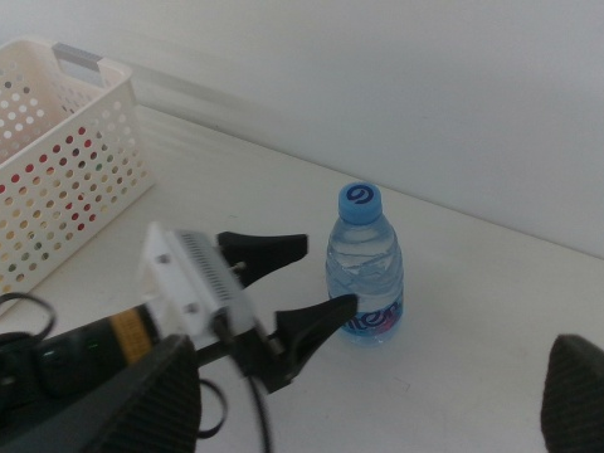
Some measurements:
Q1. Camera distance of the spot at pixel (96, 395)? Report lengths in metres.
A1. About 0.093m from the camera.

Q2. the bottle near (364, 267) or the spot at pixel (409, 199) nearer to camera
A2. the bottle near (364, 267)

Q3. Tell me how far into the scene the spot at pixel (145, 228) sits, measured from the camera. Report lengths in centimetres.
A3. The camera is 65.8cm from the spot at pixel (145, 228).

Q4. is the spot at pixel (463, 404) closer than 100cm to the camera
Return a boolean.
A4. true

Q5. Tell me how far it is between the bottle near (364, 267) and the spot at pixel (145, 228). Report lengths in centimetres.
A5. Estimated: 32.3cm.

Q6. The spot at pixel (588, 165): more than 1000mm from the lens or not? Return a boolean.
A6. false

